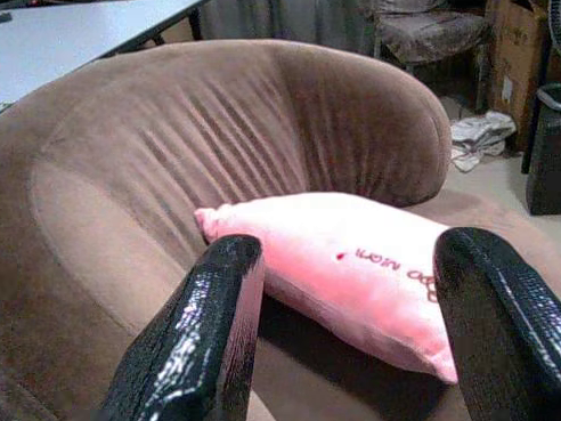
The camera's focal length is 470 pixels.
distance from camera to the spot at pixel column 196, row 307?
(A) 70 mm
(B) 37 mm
(A)
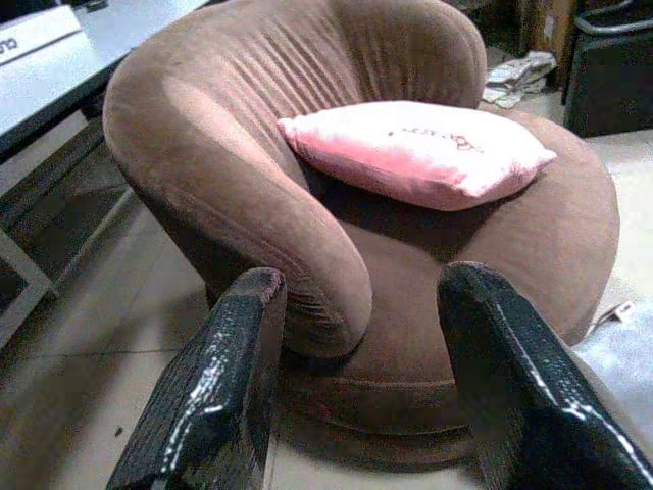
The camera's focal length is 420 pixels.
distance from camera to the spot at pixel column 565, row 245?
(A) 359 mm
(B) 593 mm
(B)
